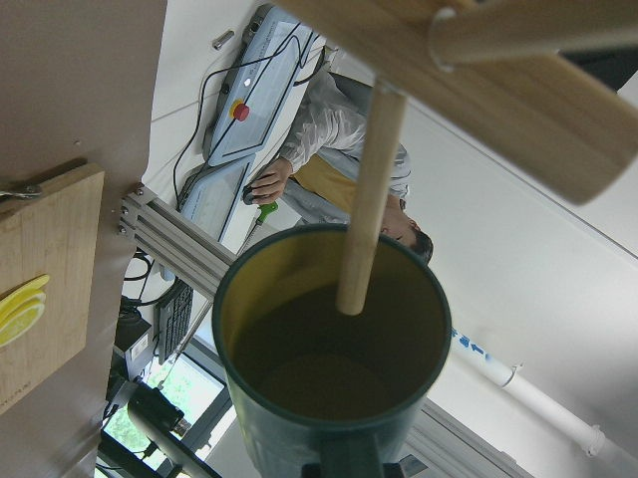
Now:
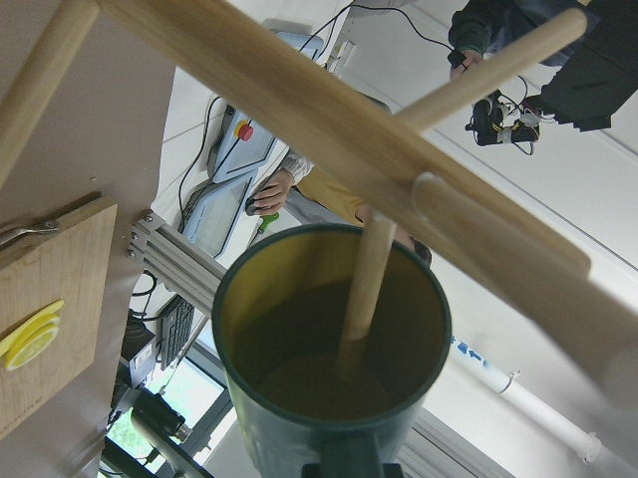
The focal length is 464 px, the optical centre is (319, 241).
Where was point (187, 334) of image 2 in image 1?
[186, 327]
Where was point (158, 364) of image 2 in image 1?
[155, 358]
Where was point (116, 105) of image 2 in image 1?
[99, 60]
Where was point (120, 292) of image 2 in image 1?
[111, 272]
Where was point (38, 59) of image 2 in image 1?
out of view
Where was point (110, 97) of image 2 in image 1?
[92, 49]
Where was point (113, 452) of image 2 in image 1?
[109, 446]
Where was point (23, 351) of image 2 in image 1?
[6, 327]
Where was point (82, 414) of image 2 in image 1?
[75, 404]
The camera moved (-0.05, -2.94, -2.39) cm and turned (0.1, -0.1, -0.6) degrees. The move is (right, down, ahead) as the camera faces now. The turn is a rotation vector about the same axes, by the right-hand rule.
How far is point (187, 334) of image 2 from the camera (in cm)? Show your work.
In image 1: (186, 327)
Lens distortion: small
Corrected for the turn = (186, 327) rotated by (-0.1, 0.1, 0.6) degrees = (186, 326)
Shift in y = 326 - 334 = -8 px, too small to triangulate
Depth ≈ 151.5 cm
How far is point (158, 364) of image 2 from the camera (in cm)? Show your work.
In image 1: (155, 358)
Lens distortion: small
Corrected for the turn = (155, 358) rotated by (-0.1, 0.1, 0.6) degrees = (155, 357)
Shift in y = 357 - 364 = -7 px, too small to triangulate
Depth ≈ 138.4 cm
